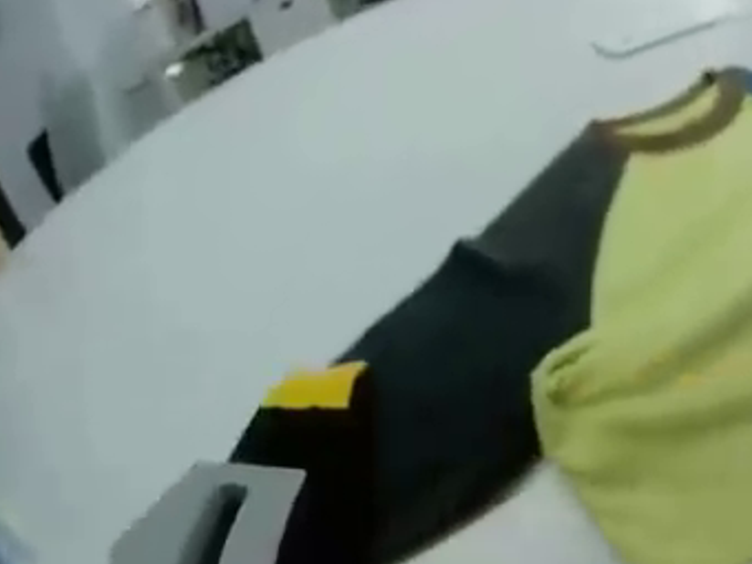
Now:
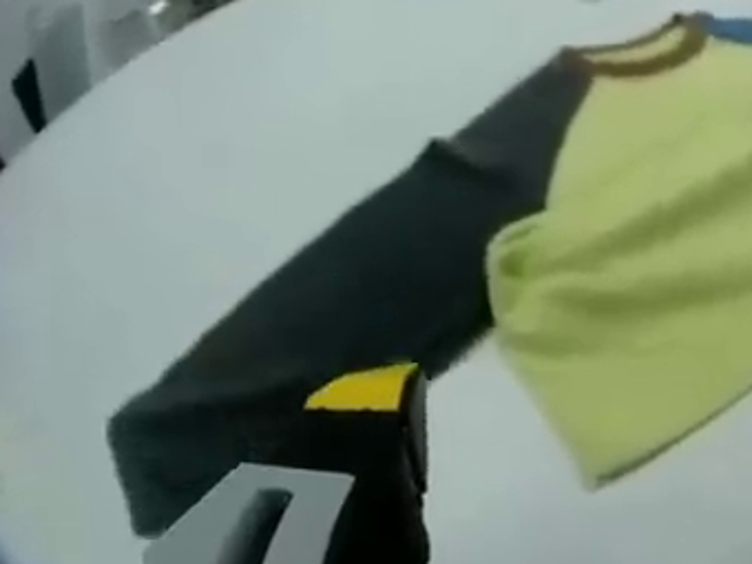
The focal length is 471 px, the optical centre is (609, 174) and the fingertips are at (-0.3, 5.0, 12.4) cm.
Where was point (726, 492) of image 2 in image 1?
out of view
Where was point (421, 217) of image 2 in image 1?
[455, 334]
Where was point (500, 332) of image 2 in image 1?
[552, 466]
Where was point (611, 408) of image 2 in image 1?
[682, 536]
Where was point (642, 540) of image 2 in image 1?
out of view
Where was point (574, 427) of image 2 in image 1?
[644, 558]
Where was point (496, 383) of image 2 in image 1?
[554, 518]
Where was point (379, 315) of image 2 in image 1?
[417, 447]
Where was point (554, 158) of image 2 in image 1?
[595, 254]
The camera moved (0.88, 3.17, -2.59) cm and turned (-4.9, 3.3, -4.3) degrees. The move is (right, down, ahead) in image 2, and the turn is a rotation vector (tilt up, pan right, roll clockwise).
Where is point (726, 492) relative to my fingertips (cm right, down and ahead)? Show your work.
Same point in image 1: out of view, so can't triangulate
Estimated depth ≈ 14.9 cm
Right of the camera ≈ 4.6 cm
Down from the camera ≈ 12.4 cm
From the fingertips = (right, down, depth) - fingertips = (4.6, 12.4, 14.9) - (-0.3, 5.0, 12.4) = (4.9, 7.4, 2.5) cm
Is that point where the fingertips would close? no
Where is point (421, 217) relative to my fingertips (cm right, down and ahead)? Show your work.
Same point in image 1: (455, 334)
Lens distortion: too large to triangulate
Estimated depth ≈ 25.9 cm
Right of the camera ≈ -11.0 cm
Down from the camera ≈ 2.5 cm
From the fingertips = (right, down, depth) - fingertips = (-11.0, 2.5, 25.9) - (-0.3, 5.0, 12.4) = (-10.7, -2.5, 13.5) cm
Is that point where the fingertips would close? no
